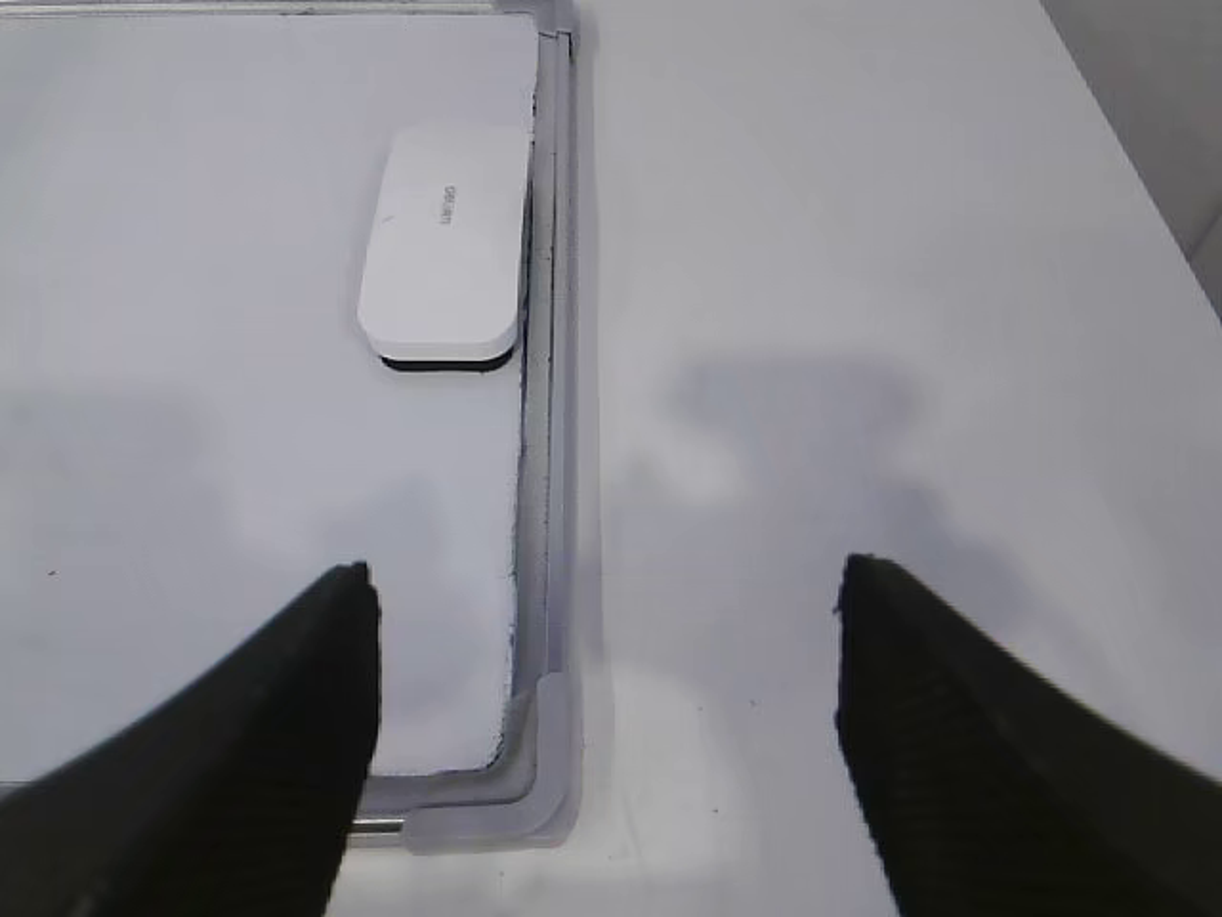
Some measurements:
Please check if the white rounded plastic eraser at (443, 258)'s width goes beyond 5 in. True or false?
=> false
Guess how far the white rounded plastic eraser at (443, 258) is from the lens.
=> 0.368 m, roughly.
